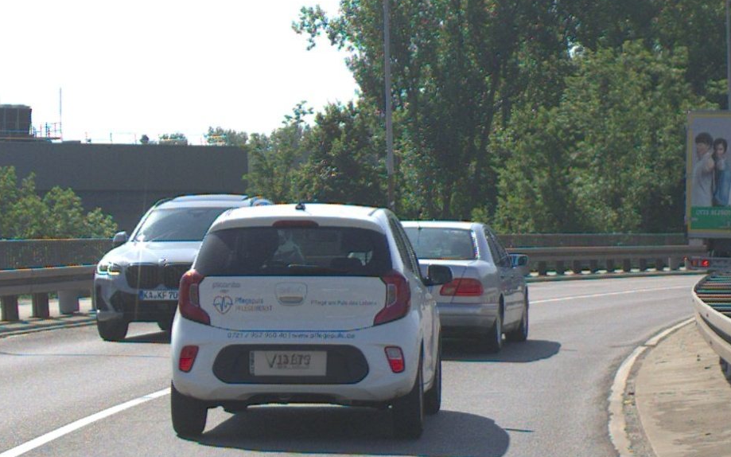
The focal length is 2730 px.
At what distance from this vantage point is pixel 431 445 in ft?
54.1

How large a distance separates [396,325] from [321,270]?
1.85ft

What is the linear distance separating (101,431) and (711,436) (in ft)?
12.4

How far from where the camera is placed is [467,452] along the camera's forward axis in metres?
16.3

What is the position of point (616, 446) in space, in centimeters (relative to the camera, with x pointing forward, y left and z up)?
(1642, -151, -130)

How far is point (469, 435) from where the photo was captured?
1734cm

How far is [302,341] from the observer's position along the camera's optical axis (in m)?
16.4

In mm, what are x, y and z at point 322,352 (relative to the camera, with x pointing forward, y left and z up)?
(16428, 259, -742)

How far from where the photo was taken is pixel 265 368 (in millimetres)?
16506

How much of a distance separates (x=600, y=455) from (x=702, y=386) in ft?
18.0

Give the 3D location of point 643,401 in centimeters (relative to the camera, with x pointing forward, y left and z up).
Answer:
(2024, -206, -127)

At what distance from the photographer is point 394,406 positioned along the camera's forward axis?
16616 millimetres

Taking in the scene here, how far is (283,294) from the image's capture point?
16495 mm

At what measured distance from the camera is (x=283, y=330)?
16.5 meters

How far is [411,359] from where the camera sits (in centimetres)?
1645

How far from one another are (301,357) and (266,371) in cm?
24
